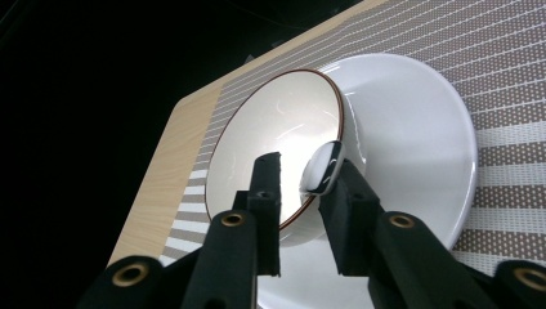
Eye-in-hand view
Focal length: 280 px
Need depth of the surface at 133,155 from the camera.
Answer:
1.115 m.
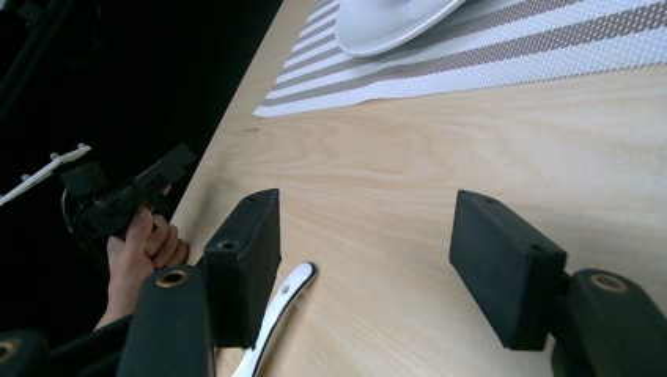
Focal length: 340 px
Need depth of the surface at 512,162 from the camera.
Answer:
0.136 m.
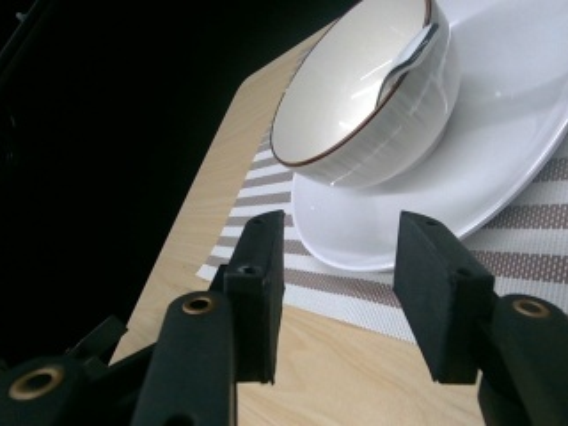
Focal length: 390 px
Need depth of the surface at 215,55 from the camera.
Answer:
1.303 m.
